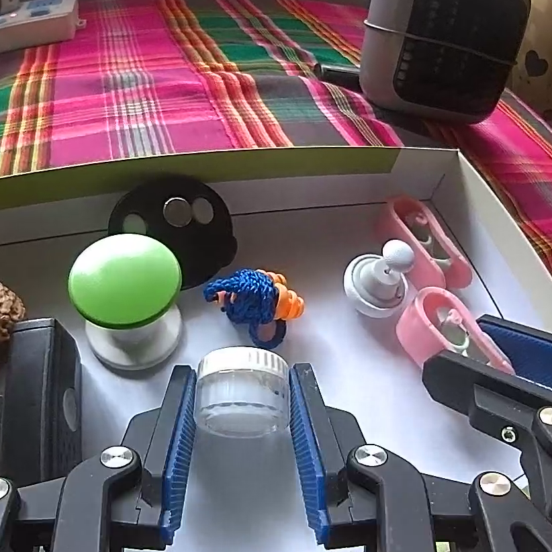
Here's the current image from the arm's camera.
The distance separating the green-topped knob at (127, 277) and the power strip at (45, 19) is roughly 28.9 cm.
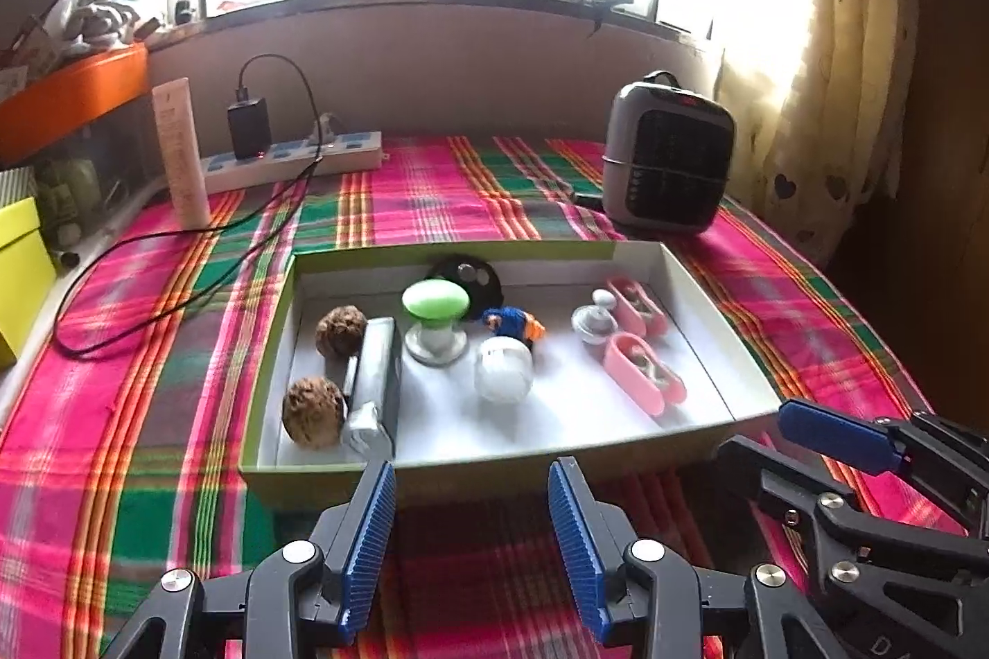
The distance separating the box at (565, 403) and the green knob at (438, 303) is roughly 8.0 cm.
